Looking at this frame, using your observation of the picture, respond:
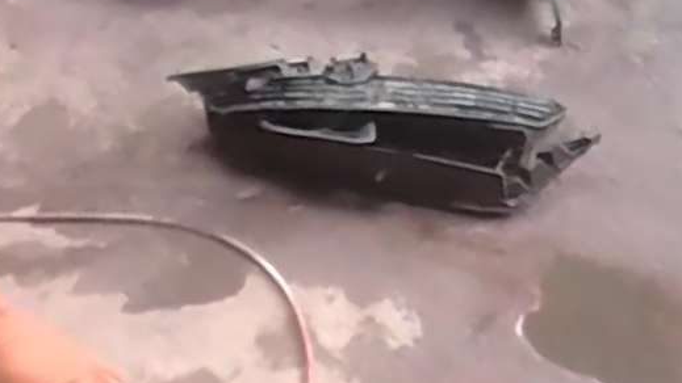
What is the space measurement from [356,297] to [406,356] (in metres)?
0.158

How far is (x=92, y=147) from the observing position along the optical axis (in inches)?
75.53

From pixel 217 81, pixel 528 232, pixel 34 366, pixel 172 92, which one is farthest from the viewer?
pixel 172 92

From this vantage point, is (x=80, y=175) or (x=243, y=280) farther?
(x=80, y=175)

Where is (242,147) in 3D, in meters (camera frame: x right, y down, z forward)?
(-0.212, -0.099, 1.833)

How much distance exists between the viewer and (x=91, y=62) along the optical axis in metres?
2.168

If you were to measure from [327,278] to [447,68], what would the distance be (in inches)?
26.96

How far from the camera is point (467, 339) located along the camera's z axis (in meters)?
1.389

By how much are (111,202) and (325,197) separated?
44.4cm

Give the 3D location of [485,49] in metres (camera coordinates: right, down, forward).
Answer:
(0.351, -0.345, 1.975)

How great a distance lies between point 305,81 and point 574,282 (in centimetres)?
68.8

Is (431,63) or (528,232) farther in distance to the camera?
(431,63)

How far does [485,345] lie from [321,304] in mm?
304

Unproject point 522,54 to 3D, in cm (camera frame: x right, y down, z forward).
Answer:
(43.6, -32.9, 195.3)

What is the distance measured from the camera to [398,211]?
1665mm

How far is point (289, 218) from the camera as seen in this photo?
5.549 feet

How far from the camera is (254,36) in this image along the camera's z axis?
2.182 m

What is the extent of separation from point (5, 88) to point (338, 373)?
4.051 ft

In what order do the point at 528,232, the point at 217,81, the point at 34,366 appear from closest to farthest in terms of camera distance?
the point at 34,366
the point at 528,232
the point at 217,81

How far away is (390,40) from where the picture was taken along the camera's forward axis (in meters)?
2.087

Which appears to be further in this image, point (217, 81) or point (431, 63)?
point (431, 63)

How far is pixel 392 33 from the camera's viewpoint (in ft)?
6.856

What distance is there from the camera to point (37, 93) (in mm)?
2074
